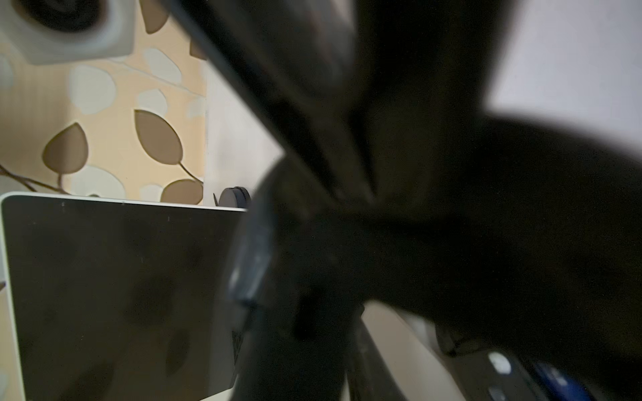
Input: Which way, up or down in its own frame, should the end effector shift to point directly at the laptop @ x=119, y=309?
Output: The gripper should go down.
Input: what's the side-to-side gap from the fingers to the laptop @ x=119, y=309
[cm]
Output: Roughly 17.6 centimeters left for the laptop @ x=119, y=309.
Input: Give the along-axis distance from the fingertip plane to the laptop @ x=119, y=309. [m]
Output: Around 0.072 meters to go.
